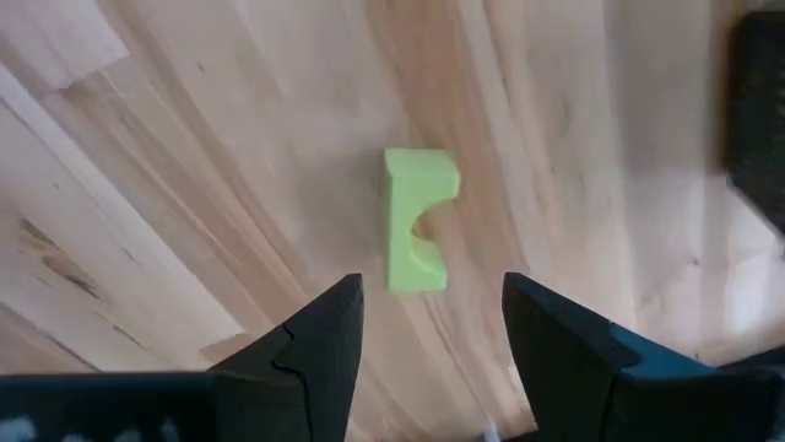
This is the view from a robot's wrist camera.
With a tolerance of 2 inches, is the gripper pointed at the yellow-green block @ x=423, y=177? Yes.
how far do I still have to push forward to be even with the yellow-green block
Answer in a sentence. Measured along the approach axis, the fingertips are short of the yellow-green block by 2.3 inches.
